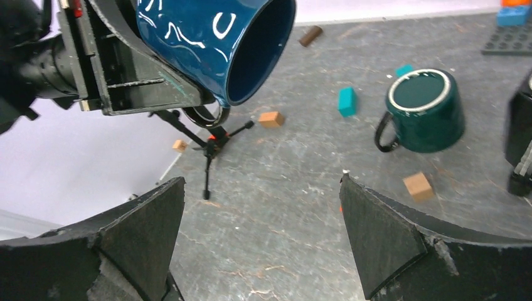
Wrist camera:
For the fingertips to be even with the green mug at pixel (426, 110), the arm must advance 0.160 metres.
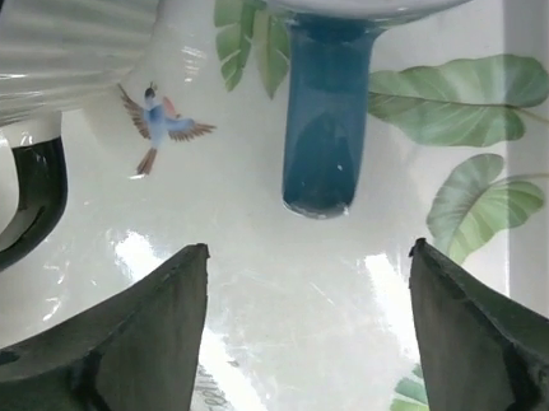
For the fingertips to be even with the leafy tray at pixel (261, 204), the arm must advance 0.039 metres.
